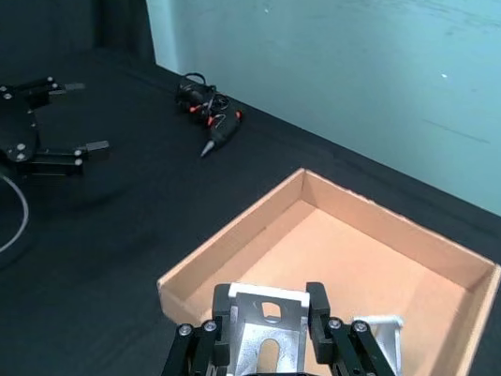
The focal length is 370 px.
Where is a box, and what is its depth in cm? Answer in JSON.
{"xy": [311, 230], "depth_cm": 38.3}
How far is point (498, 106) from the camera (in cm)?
60.3
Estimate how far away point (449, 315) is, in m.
0.311
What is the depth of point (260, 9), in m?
0.840
